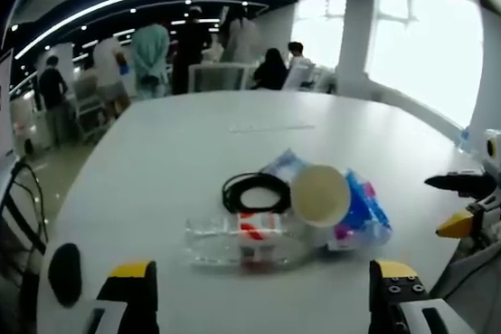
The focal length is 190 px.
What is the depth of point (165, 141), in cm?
46.1
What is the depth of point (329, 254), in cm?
23.9
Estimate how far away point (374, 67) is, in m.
2.08
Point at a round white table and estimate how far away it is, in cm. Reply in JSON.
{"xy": [173, 150], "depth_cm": 42.7}
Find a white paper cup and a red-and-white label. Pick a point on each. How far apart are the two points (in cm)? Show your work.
White paper cup: at (318, 195), depth ≈ 20.8 cm
Red-and-white label: at (241, 240), depth ≈ 19.5 cm
Difference in the image plane ≈ 9.6 cm
Depth difference = 20.8 − 19.5 = 1.3 cm
Straight-line distance = √(difference in the image plane² + depth difference²) = √(9.6² + 1.3²) = 9.7 cm
